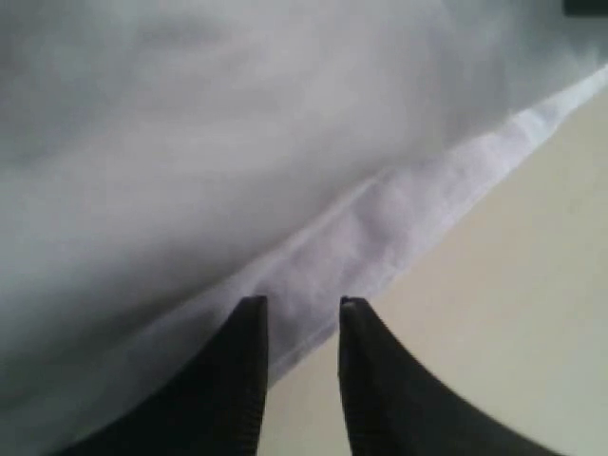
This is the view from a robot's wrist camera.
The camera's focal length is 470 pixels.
**The spot at [439, 408] vs the spot at [271, 265]: is the first one farther from the camera?**
No.

**The spot at [598, 328] vs the shirt located at [286, 143]: is the first one farther from the camera?**
Yes.

**The spot at [112, 209] vs the spot at [316, 178]: is the first one farther from the camera?**
No.

**The spot at [173, 166] vs the spot at [309, 175]: is the first one farther from the camera?**
No.

**How far is it from the shirt located at [286, 143] over to the spot at [173, 166] (cm)? Leave out the unit.**
3.4

